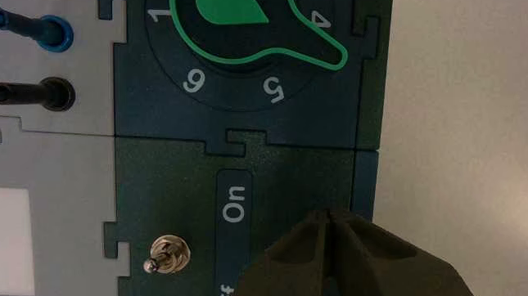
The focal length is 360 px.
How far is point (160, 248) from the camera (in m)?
0.15
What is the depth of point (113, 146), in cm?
14.4
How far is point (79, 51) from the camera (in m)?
0.14
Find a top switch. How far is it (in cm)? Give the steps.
Pixel: (169, 257)
Edges: (150, 254), (190, 254)
Size in the image = 190 - 150 = 40 px
True size ~ 1.7 cm
Distance = focal length * true size / size in the image = 360 * 1.7 / 40 = 15.3 cm
